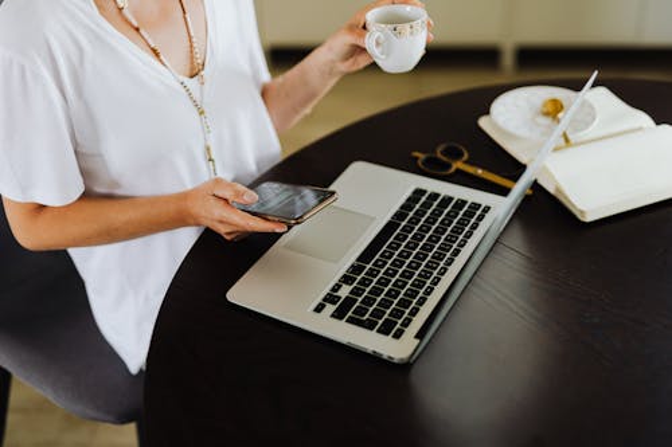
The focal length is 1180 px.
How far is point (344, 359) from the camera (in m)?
1.19
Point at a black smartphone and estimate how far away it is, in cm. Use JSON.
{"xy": [288, 202], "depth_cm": 128.8}
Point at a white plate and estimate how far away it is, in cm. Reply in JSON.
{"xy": [530, 112], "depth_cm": 152.2}
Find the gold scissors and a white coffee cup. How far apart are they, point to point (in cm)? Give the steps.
Gold scissors: pixel (457, 161), depth: about 144.8 cm
White coffee cup: pixel (397, 36), depth: about 134.0 cm
Difference across the image: about 15.8 cm
Depth difference = 144.8 - 134.0 = 10.8 cm
Distance = sqrt(difference across the image^2 + depth difference^2) = sqrt(15.8^2 + 10.8^2) = 19.1 cm
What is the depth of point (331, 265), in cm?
129.2
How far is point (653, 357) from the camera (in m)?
1.17
